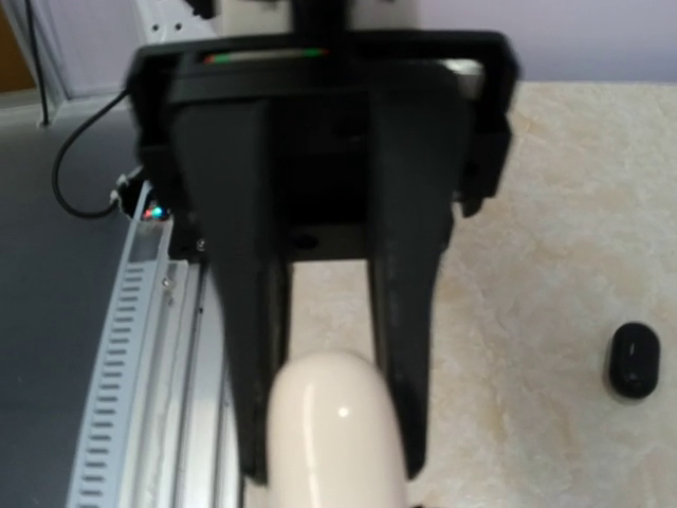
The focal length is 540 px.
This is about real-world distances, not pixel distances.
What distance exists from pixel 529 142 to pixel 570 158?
0.05 metres

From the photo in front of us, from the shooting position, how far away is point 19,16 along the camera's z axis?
0.58 m

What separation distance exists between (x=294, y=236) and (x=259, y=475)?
0.07m

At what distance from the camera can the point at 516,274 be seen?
0.46 metres

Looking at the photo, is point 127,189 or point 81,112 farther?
point 81,112

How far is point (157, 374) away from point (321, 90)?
357 millimetres

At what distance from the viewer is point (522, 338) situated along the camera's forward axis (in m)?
0.42

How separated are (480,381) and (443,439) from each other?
0.185 ft

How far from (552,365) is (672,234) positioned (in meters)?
0.21

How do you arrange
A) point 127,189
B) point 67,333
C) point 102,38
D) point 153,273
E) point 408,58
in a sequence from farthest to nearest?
point 102,38 → point 127,189 → point 153,273 → point 67,333 → point 408,58

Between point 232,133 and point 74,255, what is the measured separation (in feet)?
1.51

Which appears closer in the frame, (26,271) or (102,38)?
(26,271)

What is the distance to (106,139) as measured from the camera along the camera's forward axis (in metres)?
0.63

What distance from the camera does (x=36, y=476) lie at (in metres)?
0.36

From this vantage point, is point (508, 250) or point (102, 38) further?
point (102, 38)

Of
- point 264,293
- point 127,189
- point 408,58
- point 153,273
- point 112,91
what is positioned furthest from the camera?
point 112,91

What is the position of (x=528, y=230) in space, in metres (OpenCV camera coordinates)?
(0.185, -0.023, 0.496)

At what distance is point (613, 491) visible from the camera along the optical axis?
0.34 m

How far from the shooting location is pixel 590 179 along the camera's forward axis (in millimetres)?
536

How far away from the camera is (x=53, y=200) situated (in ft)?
1.83

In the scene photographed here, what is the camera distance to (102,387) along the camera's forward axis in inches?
16.13

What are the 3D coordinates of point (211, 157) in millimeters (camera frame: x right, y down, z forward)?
(-25, -20, 110)

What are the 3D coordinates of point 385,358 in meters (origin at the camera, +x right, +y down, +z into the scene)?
(0.010, 0.020, 0.102)
